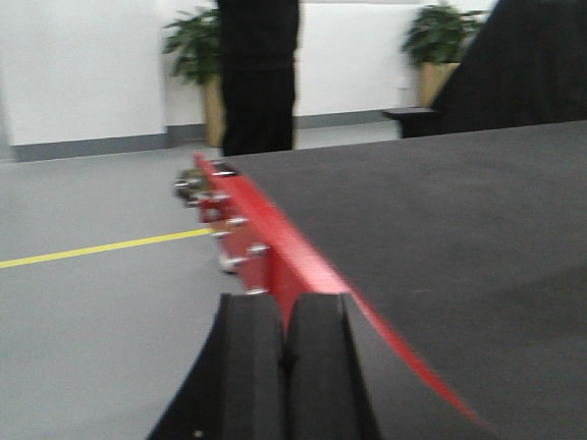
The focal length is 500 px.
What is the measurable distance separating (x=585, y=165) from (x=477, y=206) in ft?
1.116

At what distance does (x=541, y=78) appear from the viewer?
142.9 centimetres

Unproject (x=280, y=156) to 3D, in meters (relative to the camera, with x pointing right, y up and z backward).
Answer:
(-0.023, 0.110, -0.862)

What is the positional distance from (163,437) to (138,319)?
70.51 inches

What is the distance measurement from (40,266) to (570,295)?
209.4 cm

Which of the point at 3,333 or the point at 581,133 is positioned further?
the point at 3,333

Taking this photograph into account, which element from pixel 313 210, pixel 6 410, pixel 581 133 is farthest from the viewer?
pixel 6 410

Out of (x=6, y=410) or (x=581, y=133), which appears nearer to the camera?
(x=581, y=133)

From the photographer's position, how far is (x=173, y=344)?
163.9cm

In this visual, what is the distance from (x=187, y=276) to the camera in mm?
2037

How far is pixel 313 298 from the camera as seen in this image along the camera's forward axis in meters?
0.114

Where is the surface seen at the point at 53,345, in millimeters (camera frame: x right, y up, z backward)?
(-768, -402, -1629)

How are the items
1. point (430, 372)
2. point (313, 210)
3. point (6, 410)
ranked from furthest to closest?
point (6, 410)
point (313, 210)
point (430, 372)

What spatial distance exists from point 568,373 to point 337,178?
0.439 m

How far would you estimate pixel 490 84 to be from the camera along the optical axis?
155.2 cm

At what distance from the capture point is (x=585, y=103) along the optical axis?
1370 millimetres

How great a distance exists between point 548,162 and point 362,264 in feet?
1.788

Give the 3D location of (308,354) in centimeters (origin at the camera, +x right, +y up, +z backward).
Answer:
(0.3, -2.6, -9.8)

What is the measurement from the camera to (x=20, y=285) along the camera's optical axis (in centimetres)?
196.3

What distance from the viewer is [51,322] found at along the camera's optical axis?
5.719 ft

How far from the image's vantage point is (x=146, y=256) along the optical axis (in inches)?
86.45

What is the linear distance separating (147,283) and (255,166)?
1341mm

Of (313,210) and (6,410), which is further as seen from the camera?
(6,410)
